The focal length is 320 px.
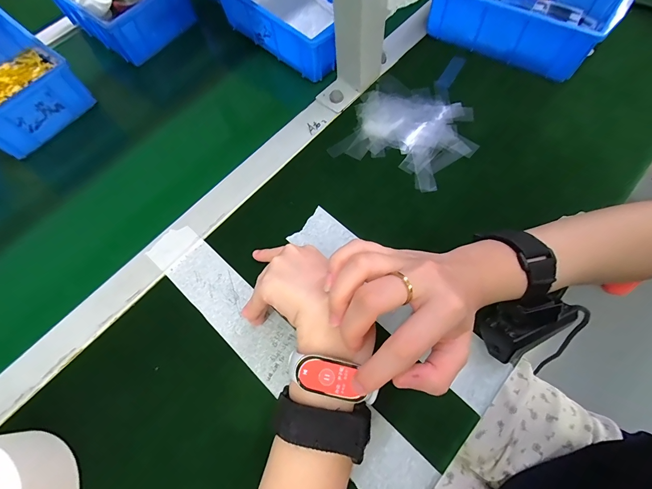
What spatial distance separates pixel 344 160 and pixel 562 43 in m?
0.307

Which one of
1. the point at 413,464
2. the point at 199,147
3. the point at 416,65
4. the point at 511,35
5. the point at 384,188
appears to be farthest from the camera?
the point at 199,147

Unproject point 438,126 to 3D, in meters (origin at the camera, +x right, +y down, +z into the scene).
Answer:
(0.132, -0.138, 0.378)

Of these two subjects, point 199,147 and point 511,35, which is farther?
point 199,147

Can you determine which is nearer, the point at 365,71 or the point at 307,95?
the point at 365,71

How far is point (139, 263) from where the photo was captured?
34.4 cm

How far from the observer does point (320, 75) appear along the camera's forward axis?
1.345 ft

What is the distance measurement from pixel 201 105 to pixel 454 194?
433 mm

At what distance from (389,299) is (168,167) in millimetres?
537

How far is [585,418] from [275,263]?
0.476 metres

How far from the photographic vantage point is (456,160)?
1.192ft

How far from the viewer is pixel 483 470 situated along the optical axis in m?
0.416

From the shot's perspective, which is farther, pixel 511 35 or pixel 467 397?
pixel 511 35

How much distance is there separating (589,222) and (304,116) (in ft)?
1.034

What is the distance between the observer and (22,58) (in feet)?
1.583

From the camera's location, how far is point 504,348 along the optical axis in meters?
0.252

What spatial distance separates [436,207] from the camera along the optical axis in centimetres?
34.5

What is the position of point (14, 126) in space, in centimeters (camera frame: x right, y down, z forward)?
(-37.7, -14.3, 38.8)

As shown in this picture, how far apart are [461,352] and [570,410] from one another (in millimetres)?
368

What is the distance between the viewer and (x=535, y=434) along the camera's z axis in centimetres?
39.7

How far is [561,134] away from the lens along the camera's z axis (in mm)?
374

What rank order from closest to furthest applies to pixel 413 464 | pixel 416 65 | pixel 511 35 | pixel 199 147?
pixel 413 464 → pixel 511 35 → pixel 416 65 → pixel 199 147

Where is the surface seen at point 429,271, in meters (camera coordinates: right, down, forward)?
(0.060, 0.016, 0.187)
